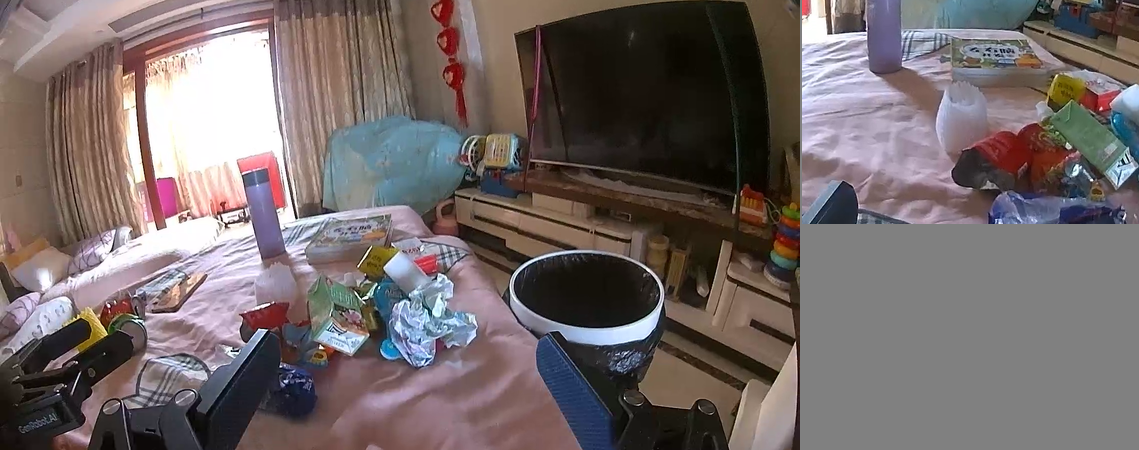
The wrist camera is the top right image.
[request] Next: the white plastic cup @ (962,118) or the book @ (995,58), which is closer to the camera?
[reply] the white plastic cup
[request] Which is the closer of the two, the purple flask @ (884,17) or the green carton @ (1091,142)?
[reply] the green carton
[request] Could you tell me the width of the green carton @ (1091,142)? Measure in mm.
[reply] 39mm
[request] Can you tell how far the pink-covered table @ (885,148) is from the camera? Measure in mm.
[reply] 390mm
